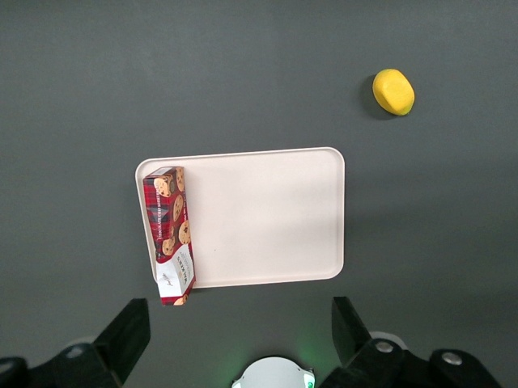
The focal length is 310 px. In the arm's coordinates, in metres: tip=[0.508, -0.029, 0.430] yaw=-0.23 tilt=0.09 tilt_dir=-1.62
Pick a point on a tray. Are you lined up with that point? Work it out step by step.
Tray: pixel (265, 208)
Spot straight below the gripper: (249, 168)
Gap right in the image ≈ 0.028 m
Gap up in the image ≈ -0.076 m
Image right, in the arm's axes = (cos(yaw), sin(yaw)) = (cos(-0.23), sin(-0.23)) = (0.974, -0.228)
Image up, in the arm's axes = (-sin(yaw), cos(yaw)) = (0.228, 0.974)
Move = gap right * image right + gap up * image up = 0.028 * (0.974, -0.228) + (-0.076) * (0.228, 0.974) = (0.010, -0.080) m
Target = tip + move = (0.508, -0.029) + (0.010, -0.080) = (0.518, -0.109) m
Length of the move = sqrt(0.010^2 + (-0.080)^2) = 0.081 m
Lined up (within 0.02 m)? 0.081 >= 0.02, so no
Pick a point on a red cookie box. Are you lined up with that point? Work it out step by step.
Red cookie box: pixel (164, 185)
Spot straight below the gripper: (249, 168)
Gap right in the image ≈ -0.131 m
Gap up in the image ≈ -0.011 m
Image right, in the arm's axes = (cos(yaw), sin(yaw)) = (cos(-0.23), sin(-0.23)) = (0.974, -0.228)
Image up, in the arm's axes = (-sin(yaw), cos(yaw)) = (0.228, 0.974)
Move = gap right * image right + gap up * image up = -0.131 * (0.974, -0.228) + (-0.011) * (0.228, 0.974) = (-0.130, 0.019) m
Target = tip + move = (0.508, -0.029) + (-0.130, 0.019) = (0.378, -0.010) m
Length of the move = sqrt((-0.130)^2 + 0.019^2) = 0.131 m
Lined up (within 0.02 m)? 0.131 >= 0.02, so no
